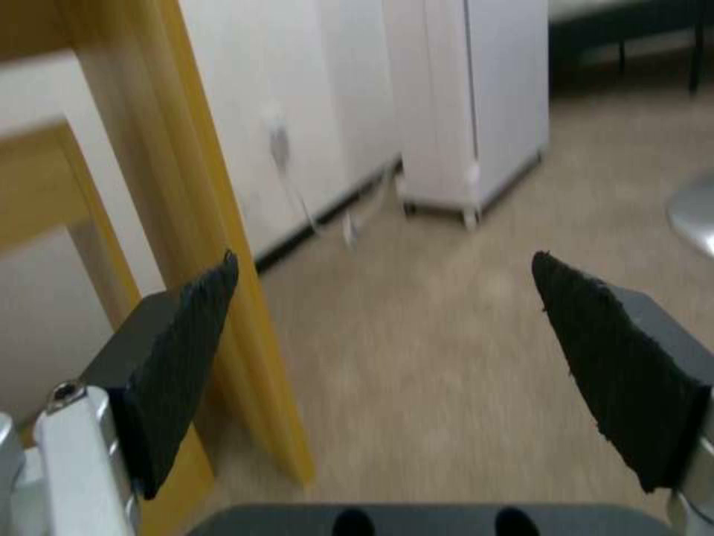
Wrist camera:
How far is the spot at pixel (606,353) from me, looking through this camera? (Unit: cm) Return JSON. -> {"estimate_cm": 9.2}
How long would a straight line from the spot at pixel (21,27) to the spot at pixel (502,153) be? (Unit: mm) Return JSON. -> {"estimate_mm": 1195}
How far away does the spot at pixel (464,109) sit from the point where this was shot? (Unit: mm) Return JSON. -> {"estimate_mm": 1026}
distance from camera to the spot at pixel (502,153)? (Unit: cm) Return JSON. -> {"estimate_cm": 121.0}
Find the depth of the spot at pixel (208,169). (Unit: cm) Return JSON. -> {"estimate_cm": 45.5}
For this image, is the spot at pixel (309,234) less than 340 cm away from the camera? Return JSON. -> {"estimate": true}
